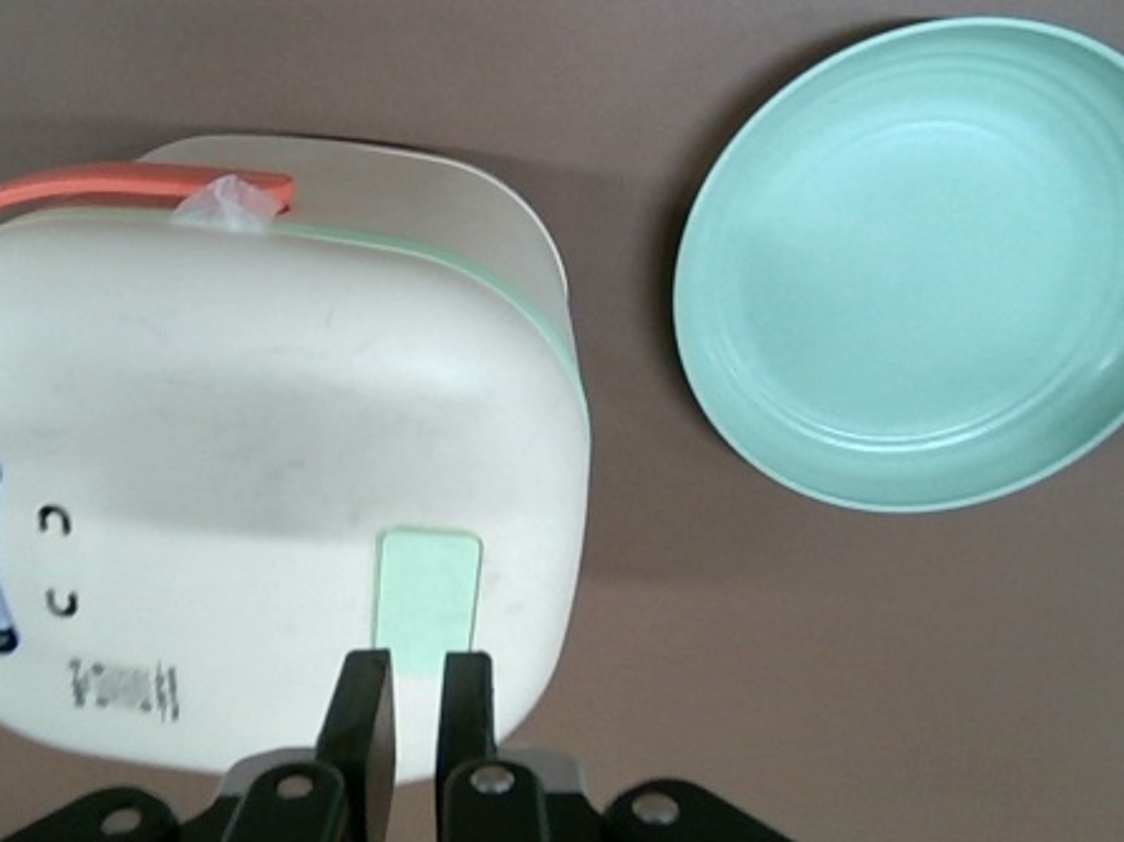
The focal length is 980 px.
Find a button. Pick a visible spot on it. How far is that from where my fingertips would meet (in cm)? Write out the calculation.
Where the fingertips would meet: at (426, 681), depth ~ 15.5 cm
Button: at (427, 591), depth ~ 24.3 cm
Ahead = object depth - fingertip depth = 24.3 - 15.5 = 8.8 cm
Right of the fingertips ~ -0.5 cm
Down from the fingertips ~ 0.8 cm
Distance = sqrt(ahead**2 + right**2 + down**2) = sqrt(8.8**2 + (-0.5)**2 + 0.8**2) = 8.9 cm
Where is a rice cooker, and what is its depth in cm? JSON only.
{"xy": [212, 460], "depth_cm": 23.1}
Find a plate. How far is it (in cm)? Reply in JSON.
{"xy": [946, 260], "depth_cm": 38.5}
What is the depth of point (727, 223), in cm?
37.9
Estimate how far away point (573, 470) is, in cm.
24.5
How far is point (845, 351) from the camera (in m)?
0.40
